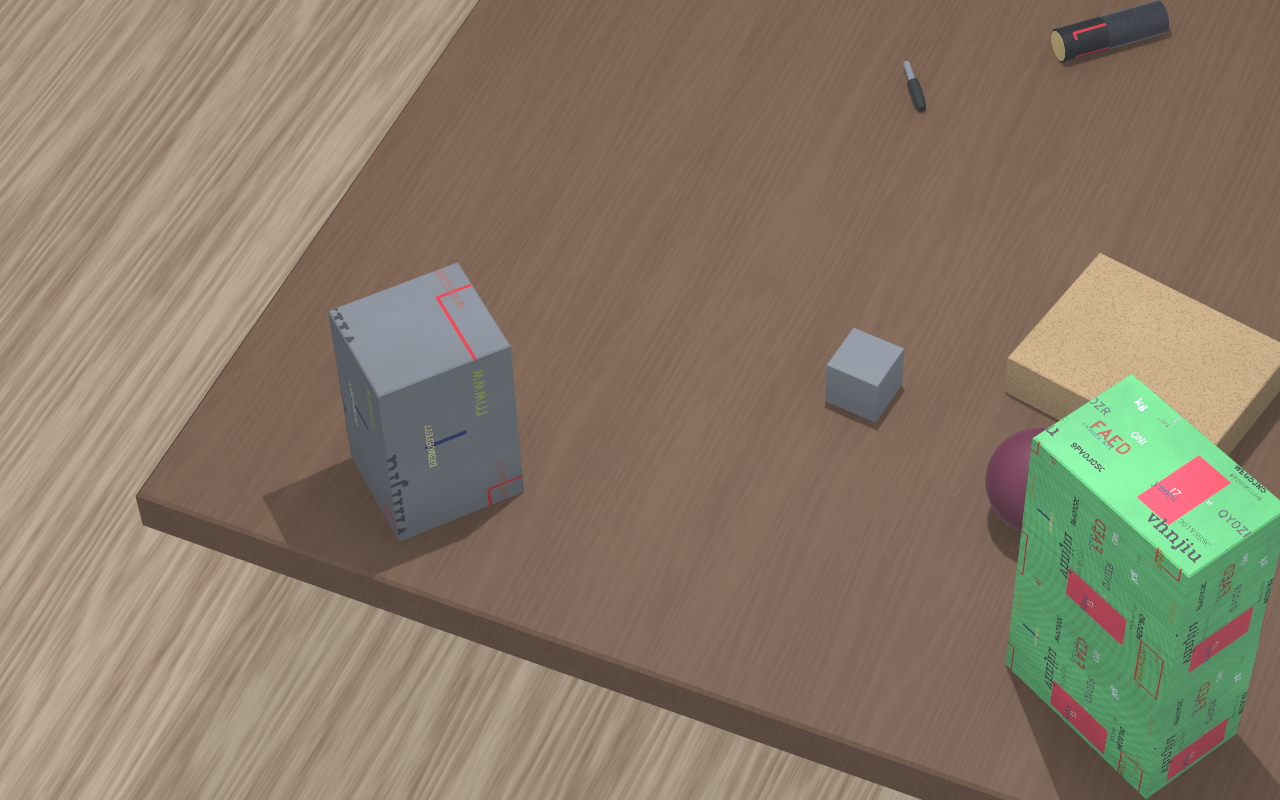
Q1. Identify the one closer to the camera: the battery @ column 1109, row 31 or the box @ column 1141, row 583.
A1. box

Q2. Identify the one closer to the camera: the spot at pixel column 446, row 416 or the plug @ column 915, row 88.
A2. spot at pixel column 446, row 416

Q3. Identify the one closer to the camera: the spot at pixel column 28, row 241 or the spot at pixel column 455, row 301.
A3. spot at pixel column 455, row 301

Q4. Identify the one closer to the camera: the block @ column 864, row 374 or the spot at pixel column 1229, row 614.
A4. spot at pixel column 1229, row 614

